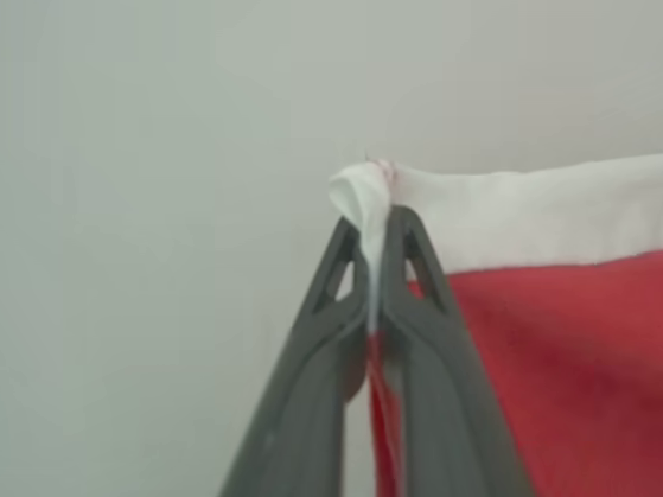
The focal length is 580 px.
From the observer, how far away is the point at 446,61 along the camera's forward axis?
1.170ft

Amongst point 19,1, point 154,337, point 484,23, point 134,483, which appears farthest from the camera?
point 134,483

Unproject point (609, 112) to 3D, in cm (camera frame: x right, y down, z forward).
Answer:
(19.9, -9.8, 39.5)

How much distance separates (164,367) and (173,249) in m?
0.085

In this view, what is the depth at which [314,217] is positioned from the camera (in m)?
0.379

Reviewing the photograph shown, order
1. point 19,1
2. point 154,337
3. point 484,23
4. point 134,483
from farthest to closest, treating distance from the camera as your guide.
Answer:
point 134,483
point 154,337
point 484,23
point 19,1

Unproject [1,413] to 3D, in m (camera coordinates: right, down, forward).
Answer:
(-0.211, 0.106, 0.385)

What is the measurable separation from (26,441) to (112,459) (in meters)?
0.056

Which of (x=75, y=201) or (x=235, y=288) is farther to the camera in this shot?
(x=235, y=288)

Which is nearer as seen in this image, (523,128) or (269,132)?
(269,132)

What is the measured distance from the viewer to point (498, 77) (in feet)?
1.209

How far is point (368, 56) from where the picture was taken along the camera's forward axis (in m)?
0.347

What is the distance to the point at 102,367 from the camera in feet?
1.271

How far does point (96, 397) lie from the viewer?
0.396 metres

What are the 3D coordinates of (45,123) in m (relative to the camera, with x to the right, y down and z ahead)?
(-0.159, -0.070, 0.323)

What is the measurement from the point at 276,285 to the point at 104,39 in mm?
182

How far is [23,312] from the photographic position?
36.2 cm

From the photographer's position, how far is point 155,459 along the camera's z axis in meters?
0.425

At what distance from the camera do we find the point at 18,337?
36.7cm

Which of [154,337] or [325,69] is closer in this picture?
[325,69]

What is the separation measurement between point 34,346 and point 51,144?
0.430 feet

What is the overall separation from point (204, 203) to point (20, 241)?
0.107 m

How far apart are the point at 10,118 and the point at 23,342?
0.459 ft
